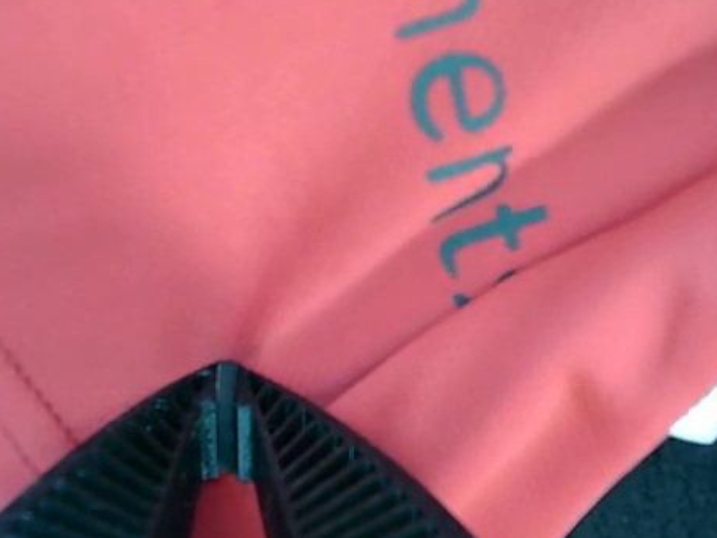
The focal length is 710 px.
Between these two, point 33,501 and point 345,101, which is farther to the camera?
point 345,101

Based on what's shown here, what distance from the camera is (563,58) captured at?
132 millimetres

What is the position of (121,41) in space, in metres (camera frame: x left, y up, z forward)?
(0.039, 0.037, 0.115)

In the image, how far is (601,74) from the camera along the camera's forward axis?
0.443 feet

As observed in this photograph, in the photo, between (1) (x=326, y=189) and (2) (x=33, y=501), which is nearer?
(2) (x=33, y=501)

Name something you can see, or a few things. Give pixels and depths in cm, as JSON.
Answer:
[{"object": "red shirt", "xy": [282, 140], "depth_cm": 12.4}]

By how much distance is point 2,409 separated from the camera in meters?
0.119

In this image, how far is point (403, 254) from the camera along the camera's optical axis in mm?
136

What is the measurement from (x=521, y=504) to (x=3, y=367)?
10.2 cm

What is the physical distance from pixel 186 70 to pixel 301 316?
0.048 meters

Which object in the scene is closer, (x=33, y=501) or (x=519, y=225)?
(x=33, y=501)

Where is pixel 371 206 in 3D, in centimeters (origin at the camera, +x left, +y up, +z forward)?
(-0.2, 1.1, 13.1)

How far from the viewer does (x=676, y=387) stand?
0.482ft

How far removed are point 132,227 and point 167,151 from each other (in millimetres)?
14

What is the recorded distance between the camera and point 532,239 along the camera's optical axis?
0.142 meters

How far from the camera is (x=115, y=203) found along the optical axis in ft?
0.392

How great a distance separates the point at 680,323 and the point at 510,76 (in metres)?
0.060

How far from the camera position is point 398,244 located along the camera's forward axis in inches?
5.33
